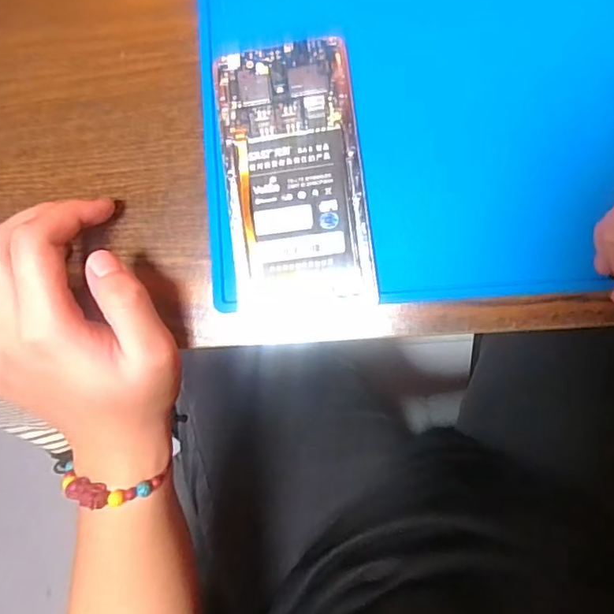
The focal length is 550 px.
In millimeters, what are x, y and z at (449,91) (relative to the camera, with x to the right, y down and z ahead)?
(77, -116, 284)

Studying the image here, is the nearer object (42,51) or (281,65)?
(281,65)

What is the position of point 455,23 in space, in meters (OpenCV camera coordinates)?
(0.079, -0.149, 0.277)

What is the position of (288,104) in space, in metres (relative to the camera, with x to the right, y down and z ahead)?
(-0.008, -0.104, 0.279)

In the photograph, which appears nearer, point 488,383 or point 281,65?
point 281,65

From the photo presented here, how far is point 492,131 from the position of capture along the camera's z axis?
0.927 feet

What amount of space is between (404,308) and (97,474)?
19.6 cm

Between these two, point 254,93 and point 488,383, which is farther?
point 488,383

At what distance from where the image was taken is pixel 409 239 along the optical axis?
0.280 m

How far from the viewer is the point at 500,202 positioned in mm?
280

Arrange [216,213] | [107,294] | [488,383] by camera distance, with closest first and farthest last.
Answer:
[107,294] < [216,213] < [488,383]

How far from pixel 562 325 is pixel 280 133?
0.172 m

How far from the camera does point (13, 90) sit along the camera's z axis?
31.7cm

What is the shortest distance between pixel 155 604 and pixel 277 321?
0.628 feet

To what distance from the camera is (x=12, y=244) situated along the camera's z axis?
0.268 meters

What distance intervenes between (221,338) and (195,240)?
5.4 centimetres

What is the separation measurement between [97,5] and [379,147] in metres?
0.178

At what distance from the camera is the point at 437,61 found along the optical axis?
11.09 inches

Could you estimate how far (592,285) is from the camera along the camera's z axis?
0.259 meters

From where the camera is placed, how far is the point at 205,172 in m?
0.296

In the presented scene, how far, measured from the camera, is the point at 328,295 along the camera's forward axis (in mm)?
278

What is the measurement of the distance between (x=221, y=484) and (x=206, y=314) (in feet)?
0.952

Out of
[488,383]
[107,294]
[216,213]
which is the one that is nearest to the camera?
[107,294]
